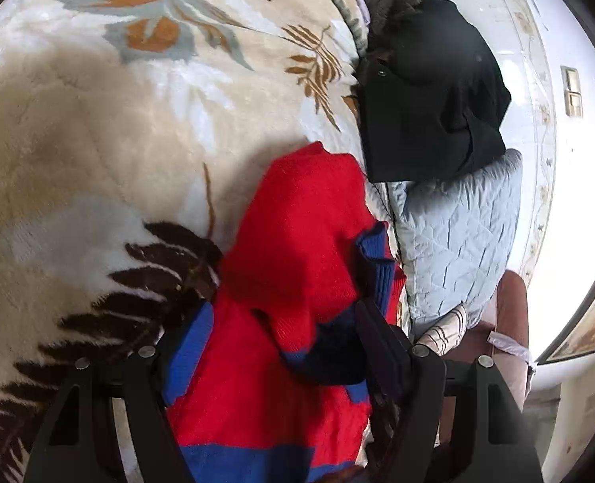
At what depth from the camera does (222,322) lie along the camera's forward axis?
122mm

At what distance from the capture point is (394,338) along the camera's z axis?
84 mm

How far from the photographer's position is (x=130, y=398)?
48 mm

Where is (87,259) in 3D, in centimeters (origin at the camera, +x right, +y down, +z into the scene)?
(-8.1, 0.7, 6.8)

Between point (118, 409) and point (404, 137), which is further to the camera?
point (404, 137)

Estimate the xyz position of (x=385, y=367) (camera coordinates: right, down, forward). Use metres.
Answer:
(0.033, 0.046, 0.077)

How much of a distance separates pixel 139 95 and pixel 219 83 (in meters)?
0.061

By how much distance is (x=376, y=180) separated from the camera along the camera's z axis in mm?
340

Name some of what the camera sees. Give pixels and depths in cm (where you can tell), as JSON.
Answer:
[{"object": "floral blanket", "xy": [118, 137], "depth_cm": 6.9}, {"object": "sweater", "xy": [296, 240]}]

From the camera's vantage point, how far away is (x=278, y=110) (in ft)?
0.562

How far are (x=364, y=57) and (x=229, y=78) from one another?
0.336 m

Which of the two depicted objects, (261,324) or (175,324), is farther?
(261,324)

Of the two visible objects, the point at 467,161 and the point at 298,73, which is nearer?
the point at 298,73

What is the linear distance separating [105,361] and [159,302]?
40 mm

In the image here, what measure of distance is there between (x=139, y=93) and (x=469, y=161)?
1.497ft

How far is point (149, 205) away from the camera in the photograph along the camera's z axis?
93mm

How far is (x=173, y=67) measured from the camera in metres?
0.082

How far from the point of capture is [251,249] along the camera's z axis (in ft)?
0.405
